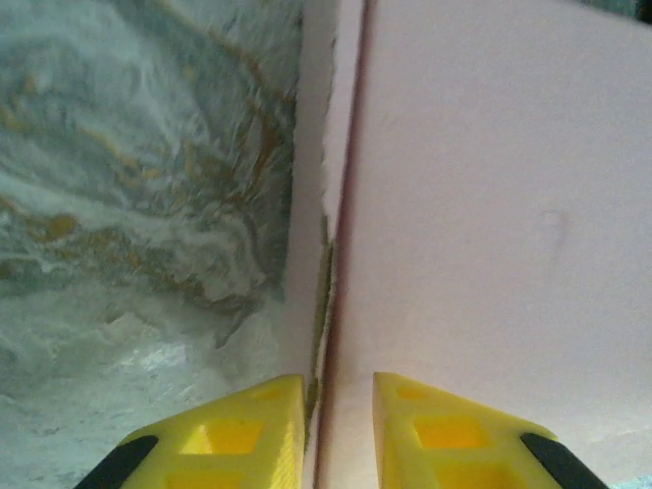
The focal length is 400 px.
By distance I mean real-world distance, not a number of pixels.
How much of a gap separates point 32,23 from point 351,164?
72mm

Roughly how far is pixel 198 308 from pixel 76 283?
0.029 m

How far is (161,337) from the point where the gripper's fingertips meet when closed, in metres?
0.045

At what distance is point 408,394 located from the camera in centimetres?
7.9

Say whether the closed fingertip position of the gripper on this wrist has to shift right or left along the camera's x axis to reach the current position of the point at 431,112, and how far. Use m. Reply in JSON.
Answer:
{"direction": "right", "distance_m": 0.028}

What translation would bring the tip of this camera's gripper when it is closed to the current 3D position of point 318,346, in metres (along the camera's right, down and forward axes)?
(-0.005, -0.006, 0.023)

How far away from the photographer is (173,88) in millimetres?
81

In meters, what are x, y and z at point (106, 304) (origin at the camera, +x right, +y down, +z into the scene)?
(-0.048, 0.013, 0.085)

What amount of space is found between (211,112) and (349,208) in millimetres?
44

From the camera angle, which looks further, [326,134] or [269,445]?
[326,134]

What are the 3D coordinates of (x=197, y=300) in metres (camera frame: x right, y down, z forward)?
(-0.034, 0.014, 0.101)

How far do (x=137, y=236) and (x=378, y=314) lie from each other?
7.1cm

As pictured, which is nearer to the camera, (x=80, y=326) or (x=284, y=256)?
(x=80, y=326)

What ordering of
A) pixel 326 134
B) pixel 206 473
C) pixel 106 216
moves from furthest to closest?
pixel 326 134 → pixel 106 216 → pixel 206 473

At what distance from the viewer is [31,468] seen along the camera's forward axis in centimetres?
8.5

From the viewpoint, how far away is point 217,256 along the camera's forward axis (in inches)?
3.98

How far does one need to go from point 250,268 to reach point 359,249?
0.102 feet

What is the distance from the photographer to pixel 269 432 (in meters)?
0.065

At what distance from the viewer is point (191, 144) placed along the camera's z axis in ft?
0.286

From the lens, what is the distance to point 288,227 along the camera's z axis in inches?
4.51

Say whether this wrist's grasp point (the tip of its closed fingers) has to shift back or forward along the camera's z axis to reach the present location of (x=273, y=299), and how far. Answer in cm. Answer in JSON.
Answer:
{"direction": "forward", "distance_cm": 2.6}

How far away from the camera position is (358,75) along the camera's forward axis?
104 millimetres

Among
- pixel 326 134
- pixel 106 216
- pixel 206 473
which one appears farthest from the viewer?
pixel 326 134

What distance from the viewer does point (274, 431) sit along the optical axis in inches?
2.56

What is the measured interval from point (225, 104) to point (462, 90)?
0.072m

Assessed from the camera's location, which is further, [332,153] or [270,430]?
[332,153]

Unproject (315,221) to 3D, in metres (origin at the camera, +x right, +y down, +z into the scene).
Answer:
(-0.004, -0.006, 0.109)
